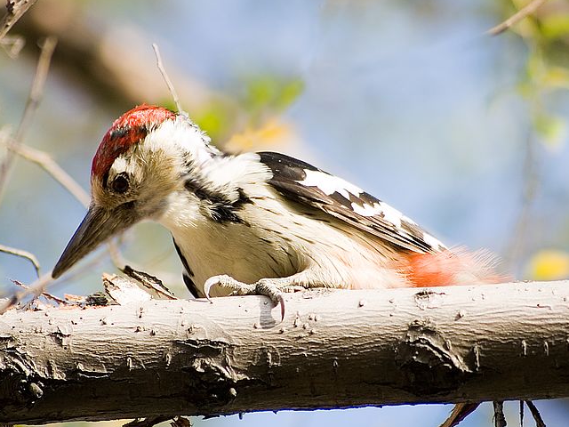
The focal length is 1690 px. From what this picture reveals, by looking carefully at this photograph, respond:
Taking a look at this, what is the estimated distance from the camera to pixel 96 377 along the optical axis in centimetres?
398

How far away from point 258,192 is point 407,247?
63 centimetres

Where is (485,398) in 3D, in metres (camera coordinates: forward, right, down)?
(3.99, 0.48, 0.44)

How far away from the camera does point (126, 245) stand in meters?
4.74

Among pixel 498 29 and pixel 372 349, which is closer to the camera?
pixel 372 349

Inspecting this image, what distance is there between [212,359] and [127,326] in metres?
0.24

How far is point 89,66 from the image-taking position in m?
11.6

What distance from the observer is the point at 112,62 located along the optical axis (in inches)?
454

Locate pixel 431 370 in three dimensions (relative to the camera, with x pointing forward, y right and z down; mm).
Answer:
(3890, 340, 363)

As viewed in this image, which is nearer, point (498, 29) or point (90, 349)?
point (90, 349)

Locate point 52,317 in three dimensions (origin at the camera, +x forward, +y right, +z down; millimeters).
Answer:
(4142, -572, 255)

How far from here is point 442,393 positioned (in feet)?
13.0

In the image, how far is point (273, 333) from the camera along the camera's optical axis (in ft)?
13.2

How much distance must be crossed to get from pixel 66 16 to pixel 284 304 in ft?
24.2

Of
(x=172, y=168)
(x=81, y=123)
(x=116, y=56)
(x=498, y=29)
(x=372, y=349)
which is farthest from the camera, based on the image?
(x=81, y=123)

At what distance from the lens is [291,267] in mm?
5654

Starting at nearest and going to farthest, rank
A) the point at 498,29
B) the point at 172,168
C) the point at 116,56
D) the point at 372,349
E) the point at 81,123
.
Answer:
the point at 372,349 < the point at 498,29 < the point at 172,168 < the point at 116,56 < the point at 81,123

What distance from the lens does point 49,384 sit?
156 inches

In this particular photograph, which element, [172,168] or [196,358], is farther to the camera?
[172,168]

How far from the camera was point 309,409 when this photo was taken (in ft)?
13.7

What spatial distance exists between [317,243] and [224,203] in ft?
1.30

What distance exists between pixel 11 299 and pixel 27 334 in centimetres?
41

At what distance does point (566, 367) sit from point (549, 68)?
202 inches
